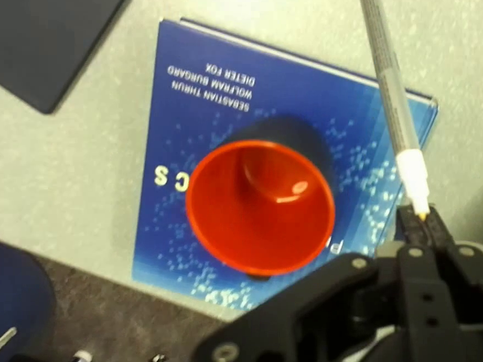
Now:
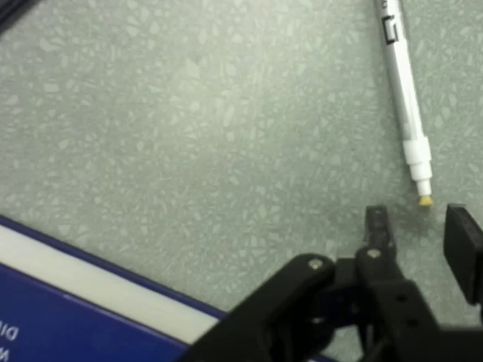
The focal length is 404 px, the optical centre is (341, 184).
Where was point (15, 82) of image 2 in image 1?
out of view
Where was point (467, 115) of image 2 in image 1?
out of view
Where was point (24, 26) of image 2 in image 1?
out of view
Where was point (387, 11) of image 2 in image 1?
out of view
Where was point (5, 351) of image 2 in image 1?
[249, 94]
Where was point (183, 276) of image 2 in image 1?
[325, 53]
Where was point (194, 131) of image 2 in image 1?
out of view
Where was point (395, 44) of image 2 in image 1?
out of view
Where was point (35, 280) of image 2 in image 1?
[258, 51]
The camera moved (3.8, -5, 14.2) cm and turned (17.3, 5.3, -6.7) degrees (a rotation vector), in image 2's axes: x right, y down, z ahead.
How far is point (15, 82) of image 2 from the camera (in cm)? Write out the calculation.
In image 1: out of view, so can't triangulate
Depth by eye ≈ 17.9 cm
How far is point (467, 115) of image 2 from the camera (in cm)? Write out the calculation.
In image 1: out of view, so can't triangulate
Depth by eye ≈ 17.8 cm
